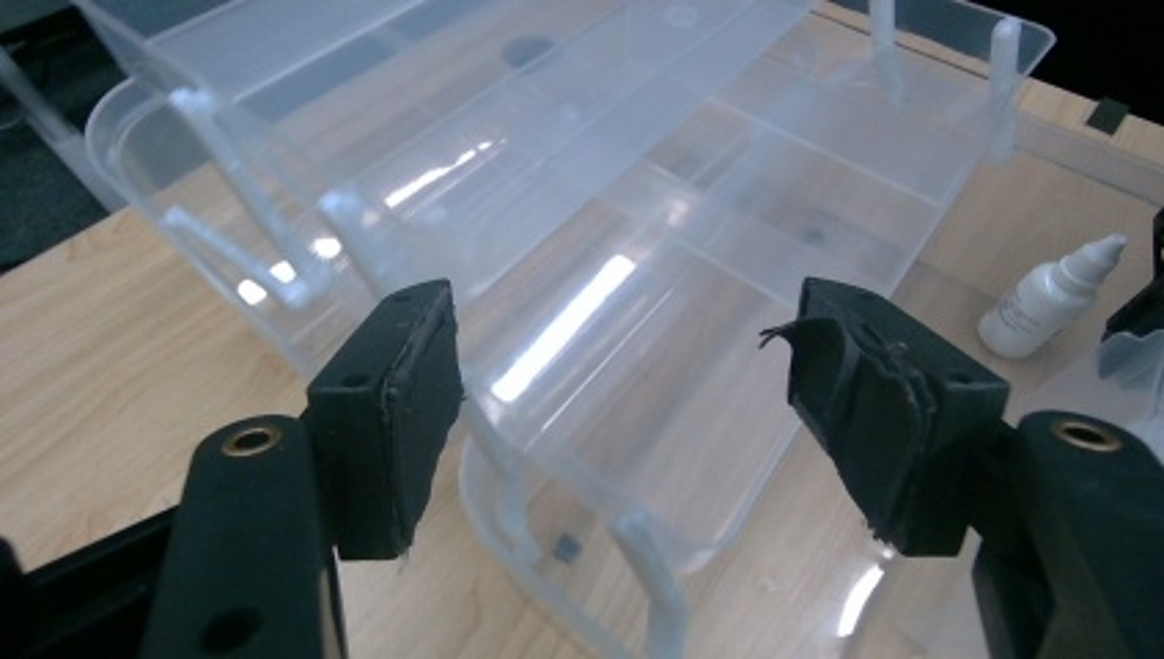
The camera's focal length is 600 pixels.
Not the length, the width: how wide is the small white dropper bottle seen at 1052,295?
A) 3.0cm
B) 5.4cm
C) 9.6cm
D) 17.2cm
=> A
